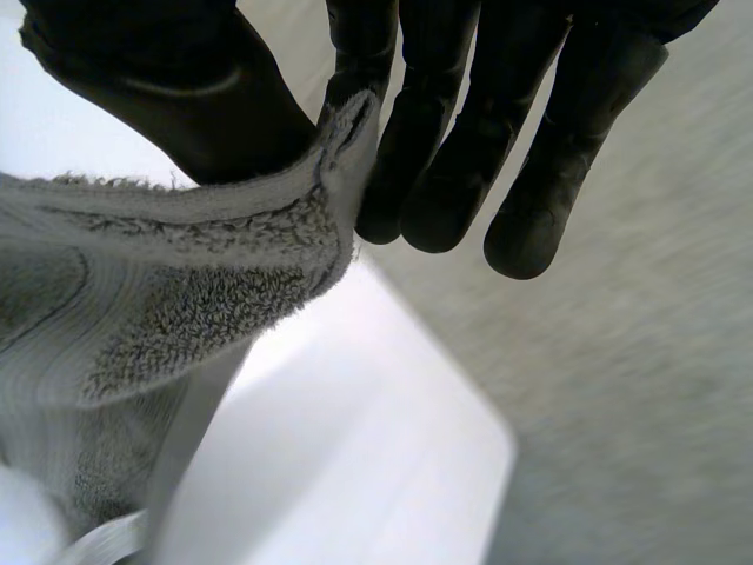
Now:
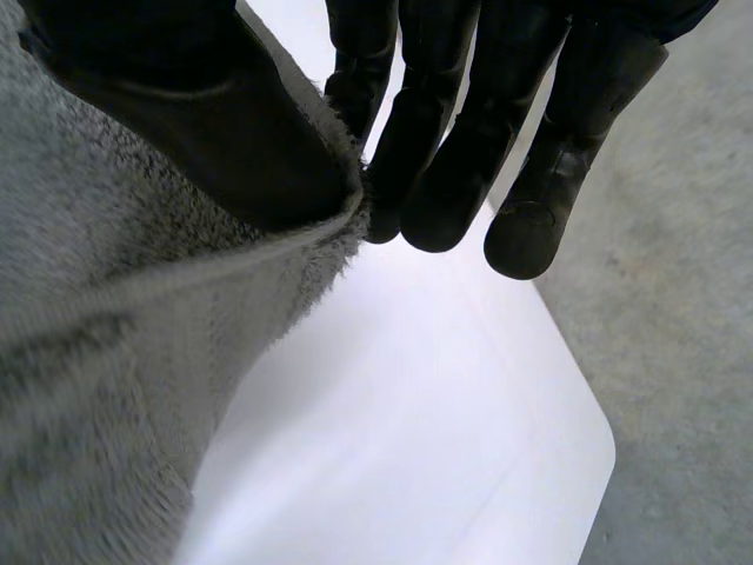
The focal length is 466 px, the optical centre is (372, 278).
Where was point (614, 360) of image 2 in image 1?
[495, 368]
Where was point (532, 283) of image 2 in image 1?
[416, 319]
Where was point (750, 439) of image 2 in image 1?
[604, 404]
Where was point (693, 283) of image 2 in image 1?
[530, 292]
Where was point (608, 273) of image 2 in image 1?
[471, 298]
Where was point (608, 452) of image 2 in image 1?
[509, 445]
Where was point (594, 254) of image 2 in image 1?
[456, 286]
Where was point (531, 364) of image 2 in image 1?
[425, 387]
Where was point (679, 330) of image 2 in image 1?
[532, 331]
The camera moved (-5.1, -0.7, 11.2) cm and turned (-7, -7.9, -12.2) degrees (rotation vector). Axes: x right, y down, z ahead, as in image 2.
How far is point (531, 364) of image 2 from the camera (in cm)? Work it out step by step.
Match in image 1: (425, 387)
Lens distortion: small
With the camera's turn undone = (425, 387) rotated by (7, 7.9, 12.2) degrees = (471, 346)
Parallax in x = 471 - 531 = -60 px
Pixels from centre = 471 - 372 = 99 px
Depth = (focal length * move right - pixels from centre * move ahead) / parallax = (466 * (-5.1) - 99 * 11.2) / (-60) = (-2376.6 - 1108.8) / (-60) = -3485.4 / (-60) = 58.1 cm
